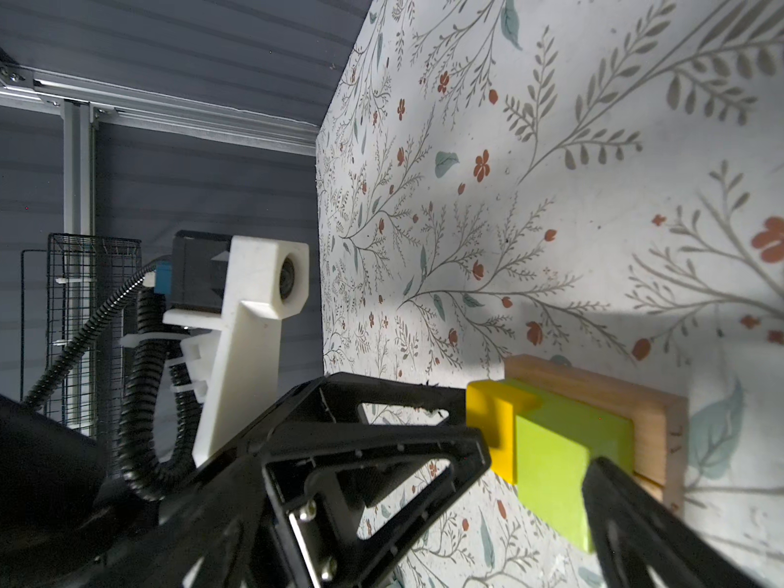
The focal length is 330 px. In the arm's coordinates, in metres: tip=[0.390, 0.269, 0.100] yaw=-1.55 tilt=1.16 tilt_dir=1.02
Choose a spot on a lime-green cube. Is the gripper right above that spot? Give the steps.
Lime-green cube: pixel (566, 433)
Going straight down, the gripper lands at: (531, 444)
Gap right in the image ≈ 0.012 m
Gap up in the image ≈ 0.007 m
Image right, in the arm's axes = (cos(yaw), sin(yaw)) = (cos(-1.55), sin(-1.55)) = (0.021, -1.000)
Image up, in the arm's axes = (-sin(yaw), cos(yaw)) = (1.000, 0.021)
Move = gap right * image right + gap up * image up = 0.012 * (0.021, -1.000) + 0.007 * (1.000, 0.021) = (0.007, -0.012) m
Target = tip + move = (0.390, 0.269) + (0.007, -0.012) = (0.397, 0.257) m
Distance to move = sqrt(0.007^2 + (-0.012)^2) = 0.014 m
Lined up (within 0.02 m)? 0.014 < 0.02, so yes
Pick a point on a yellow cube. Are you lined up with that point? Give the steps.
Yellow cube: pixel (498, 401)
Going straight down, the gripper lands at: (531, 444)
Gap right in the image ≈ -0.018 m
Gap up in the image ≈ 0.010 m
Image right, in the arm's axes = (cos(yaw), sin(yaw)) = (cos(-1.55), sin(-1.55)) = (0.021, -1.000)
Image up, in the arm's axes = (-sin(yaw), cos(yaw)) = (1.000, 0.021)
Move = gap right * image right + gap up * image up = -0.018 * (0.021, -1.000) + 0.010 * (1.000, 0.021) = (0.010, 0.018) m
Target = tip + move = (0.390, 0.269) + (0.010, 0.018) = (0.400, 0.287) m
Distance to move = sqrt(0.010^2 + 0.018^2) = 0.021 m
Lined up (within 0.02 m)? 0.021 >= 0.02, so no
